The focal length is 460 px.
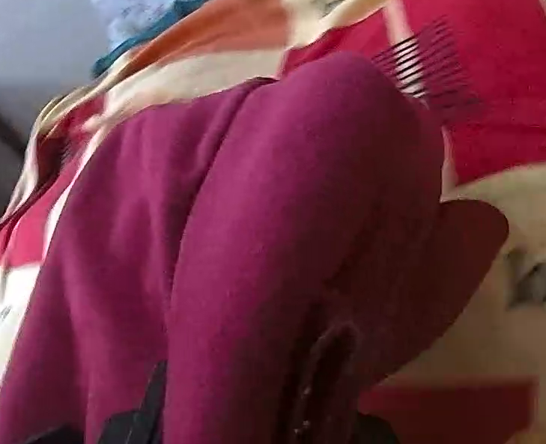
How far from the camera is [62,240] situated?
188mm

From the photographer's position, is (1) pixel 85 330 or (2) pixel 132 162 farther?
(2) pixel 132 162

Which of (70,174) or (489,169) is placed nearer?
(489,169)

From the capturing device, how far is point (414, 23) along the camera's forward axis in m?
0.35

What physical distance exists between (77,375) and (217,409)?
0.315 feet

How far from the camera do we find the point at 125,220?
0.593ft

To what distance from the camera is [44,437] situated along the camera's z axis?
0.13m

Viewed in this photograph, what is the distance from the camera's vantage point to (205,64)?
0.49 m

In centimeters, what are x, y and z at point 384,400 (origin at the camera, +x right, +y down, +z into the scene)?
(5.2, 8.1, 19.6)

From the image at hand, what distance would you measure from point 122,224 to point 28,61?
1653 mm

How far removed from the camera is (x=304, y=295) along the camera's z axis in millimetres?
93

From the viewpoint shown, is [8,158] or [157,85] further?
[8,158]

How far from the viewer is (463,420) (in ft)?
0.56

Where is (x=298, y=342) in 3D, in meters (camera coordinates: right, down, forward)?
(0.005, 0.024, 0.091)

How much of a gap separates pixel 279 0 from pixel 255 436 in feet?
1.66

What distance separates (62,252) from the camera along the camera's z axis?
18.4 centimetres

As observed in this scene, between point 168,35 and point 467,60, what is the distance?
39.8cm

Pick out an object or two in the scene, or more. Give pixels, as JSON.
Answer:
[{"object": "red garment", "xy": [222, 219]}]
